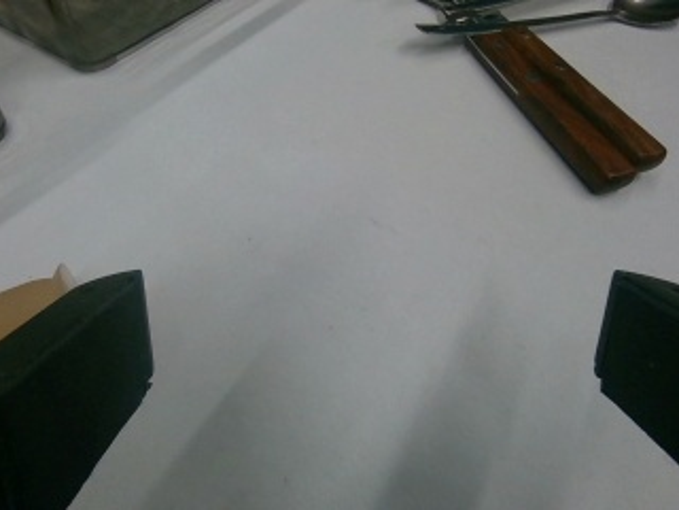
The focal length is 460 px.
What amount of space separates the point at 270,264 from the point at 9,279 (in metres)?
0.075

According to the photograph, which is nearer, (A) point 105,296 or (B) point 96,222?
(A) point 105,296

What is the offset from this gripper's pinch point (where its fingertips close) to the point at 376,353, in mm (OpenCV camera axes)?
(2, 21, 15)

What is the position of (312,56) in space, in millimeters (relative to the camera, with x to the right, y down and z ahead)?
(-12, -90, 208)

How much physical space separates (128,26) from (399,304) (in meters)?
0.159

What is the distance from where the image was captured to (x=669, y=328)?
6.6 centimetres

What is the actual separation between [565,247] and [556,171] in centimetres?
3.8

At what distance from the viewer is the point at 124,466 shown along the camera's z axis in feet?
0.343

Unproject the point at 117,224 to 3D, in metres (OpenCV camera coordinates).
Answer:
(-0.070, -0.010, 0.144)

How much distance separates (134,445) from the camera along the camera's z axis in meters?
0.107

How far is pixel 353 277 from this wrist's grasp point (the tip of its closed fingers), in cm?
2.9

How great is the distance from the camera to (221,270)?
138mm

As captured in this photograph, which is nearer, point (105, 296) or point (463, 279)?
point (105, 296)

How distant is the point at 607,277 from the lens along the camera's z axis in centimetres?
15.2

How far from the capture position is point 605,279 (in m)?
0.151

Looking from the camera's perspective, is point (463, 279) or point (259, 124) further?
point (259, 124)

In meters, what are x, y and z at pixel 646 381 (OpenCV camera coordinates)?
(0.047, 0.019, 0.070)

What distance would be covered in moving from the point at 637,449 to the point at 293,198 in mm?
122

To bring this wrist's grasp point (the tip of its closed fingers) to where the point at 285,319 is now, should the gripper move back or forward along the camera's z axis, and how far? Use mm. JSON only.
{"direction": "forward", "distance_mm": 18}

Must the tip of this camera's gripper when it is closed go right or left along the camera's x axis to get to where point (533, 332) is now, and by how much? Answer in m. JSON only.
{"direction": "right", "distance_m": 0.049}

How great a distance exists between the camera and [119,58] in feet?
0.626

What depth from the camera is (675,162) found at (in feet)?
0.627

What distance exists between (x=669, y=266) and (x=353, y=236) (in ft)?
0.356

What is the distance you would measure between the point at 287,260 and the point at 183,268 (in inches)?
1.23

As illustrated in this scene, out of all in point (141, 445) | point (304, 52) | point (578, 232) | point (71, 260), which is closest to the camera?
point (141, 445)

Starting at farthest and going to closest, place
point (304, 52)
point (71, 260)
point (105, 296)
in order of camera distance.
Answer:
point (304, 52) → point (71, 260) → point (105, 296)

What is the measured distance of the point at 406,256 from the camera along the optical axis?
0.148 m
